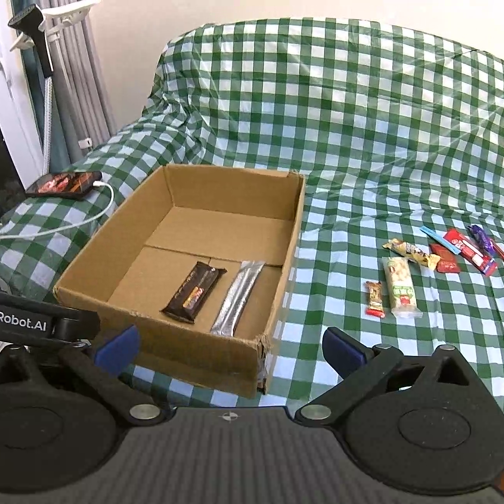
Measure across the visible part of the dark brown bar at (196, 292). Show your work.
Physical size ≈ 4.4 cm
Opposite edges: (182, 283), (206, 299)
Apparent size = sqrt((206 - 182)^2 + (299 - 283)^2) = 29 px
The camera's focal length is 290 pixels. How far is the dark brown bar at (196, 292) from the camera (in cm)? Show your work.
Distance = focal length * physical size / apparent size = 290 * 4.4 / 29 = 44.0 cm
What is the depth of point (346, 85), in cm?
59.9
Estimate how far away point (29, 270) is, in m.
0.35
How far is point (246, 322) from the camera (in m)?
0.40
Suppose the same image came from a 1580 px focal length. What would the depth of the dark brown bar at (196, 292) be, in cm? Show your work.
Distance = focal length * physical size / apparent size = 1580 * 4.4 / 29 = 239.7 cm
